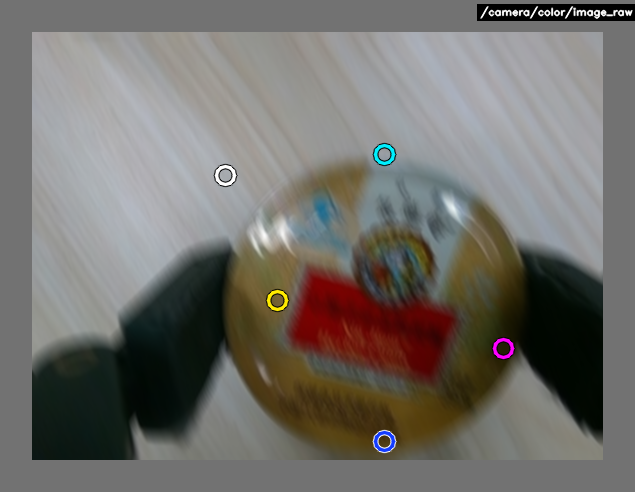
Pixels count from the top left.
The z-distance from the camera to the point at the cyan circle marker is 5.1 inches.
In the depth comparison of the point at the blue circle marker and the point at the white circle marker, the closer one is the point at the blue circle marker.
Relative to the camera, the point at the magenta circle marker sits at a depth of 3.1 inches.
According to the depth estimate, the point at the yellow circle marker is 3.0 inches from the camera.
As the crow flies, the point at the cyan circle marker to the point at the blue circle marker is 3.4 inches.
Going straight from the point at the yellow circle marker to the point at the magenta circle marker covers 1.9 inches.
